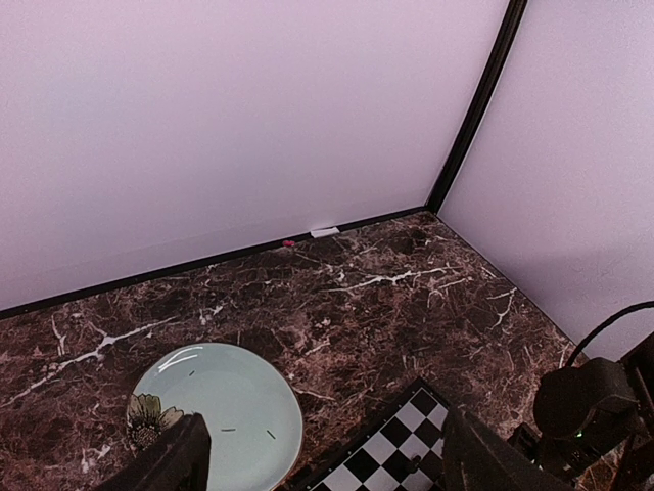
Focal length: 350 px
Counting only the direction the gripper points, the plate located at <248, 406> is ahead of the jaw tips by 20.2 cm.
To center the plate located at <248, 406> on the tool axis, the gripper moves 8.3 cm to the left and 23.1 cm down.
